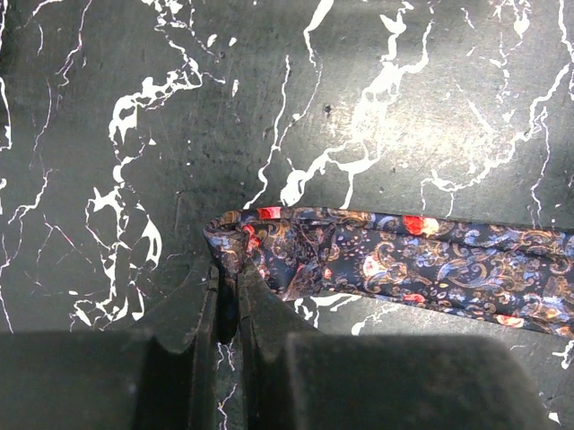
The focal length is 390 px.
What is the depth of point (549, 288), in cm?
18.2
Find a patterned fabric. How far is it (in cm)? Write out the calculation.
Position in the image: (519, 278)
Edge pixels: (410, 304), (421, 217)
Span in pixels = √((421 − 410)² + (304 − 217)²) = 88 px
True span ≈ 4.5 cm
Distance = focal length × true span ÷ span in pixels = 390 × 4.5 ÷ 88 = 19.9 cm
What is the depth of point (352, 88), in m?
0.199
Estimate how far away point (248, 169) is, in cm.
21.4
